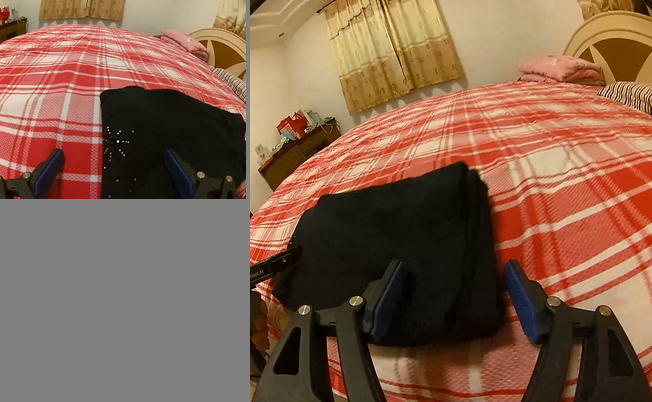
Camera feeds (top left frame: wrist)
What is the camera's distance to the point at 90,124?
130mm

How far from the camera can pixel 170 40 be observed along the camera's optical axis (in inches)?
49.03

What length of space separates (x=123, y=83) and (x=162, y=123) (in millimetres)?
115

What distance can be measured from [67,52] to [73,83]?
6.56 inches

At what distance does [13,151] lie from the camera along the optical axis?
0.078m

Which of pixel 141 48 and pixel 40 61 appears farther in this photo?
pixel 141 48

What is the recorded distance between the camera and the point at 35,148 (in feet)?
0.297

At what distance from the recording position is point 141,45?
0.544 metres

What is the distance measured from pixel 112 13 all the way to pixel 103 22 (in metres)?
0.244

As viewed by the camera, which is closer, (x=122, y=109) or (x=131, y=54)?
(x=122, y=109)

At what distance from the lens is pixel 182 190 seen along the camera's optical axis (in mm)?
59

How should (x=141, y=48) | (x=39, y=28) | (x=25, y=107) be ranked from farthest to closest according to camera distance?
(x=39, y=28), (x=141, y=48), (x=25, y=107)

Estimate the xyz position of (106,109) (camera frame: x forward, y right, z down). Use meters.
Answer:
(0.138, -0.019, 0.011)

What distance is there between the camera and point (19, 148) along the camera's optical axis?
0.083 meters

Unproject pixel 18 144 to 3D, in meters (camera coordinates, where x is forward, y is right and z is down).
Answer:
(0.086, -0.114, 0.045)

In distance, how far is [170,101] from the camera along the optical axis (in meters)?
0.136

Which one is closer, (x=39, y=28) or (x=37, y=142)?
(x=37, y=142)

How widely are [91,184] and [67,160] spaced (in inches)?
1.30

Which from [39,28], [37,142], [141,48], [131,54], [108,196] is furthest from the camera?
[39,28]

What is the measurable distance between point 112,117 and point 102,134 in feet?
0.069

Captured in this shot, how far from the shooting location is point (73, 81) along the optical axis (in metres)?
0.178

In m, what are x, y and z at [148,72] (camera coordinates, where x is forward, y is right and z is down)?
(0.281, 0.061, -0.067)
